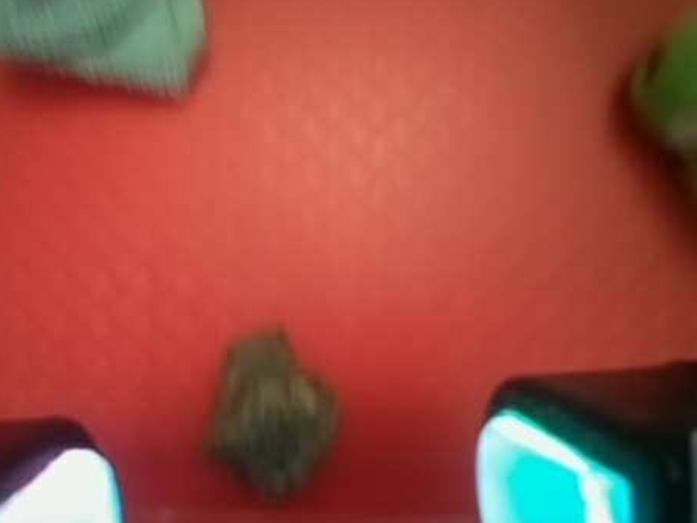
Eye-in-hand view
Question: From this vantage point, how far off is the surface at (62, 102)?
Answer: 0.131 m

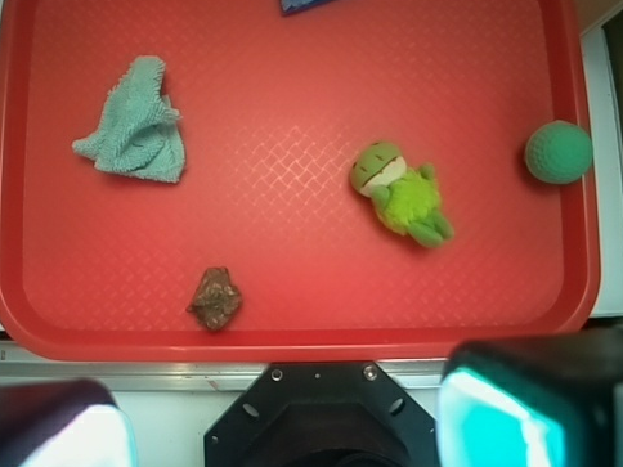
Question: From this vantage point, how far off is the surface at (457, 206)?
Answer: 0.294 m

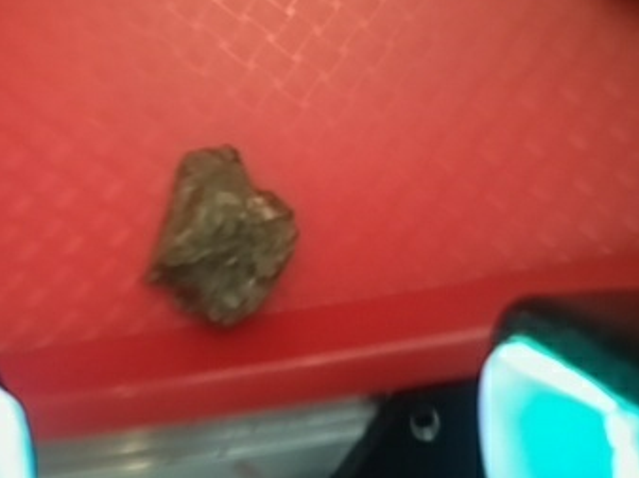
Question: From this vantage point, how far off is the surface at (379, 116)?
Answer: 0.155 m

